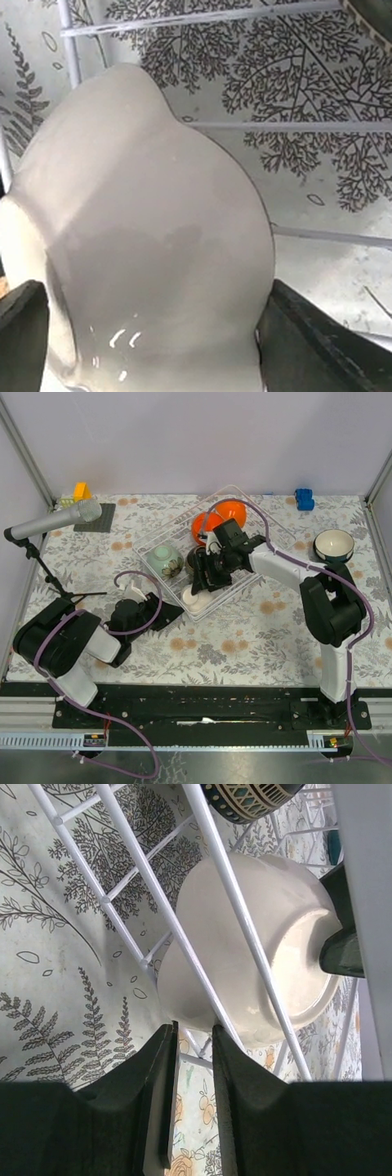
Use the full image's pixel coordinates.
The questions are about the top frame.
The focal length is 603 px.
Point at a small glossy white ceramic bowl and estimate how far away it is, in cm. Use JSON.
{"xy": [136, 238], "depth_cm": 12.9}
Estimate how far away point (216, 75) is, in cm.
19.4
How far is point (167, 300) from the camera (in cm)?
13.0
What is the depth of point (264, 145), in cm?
19.3
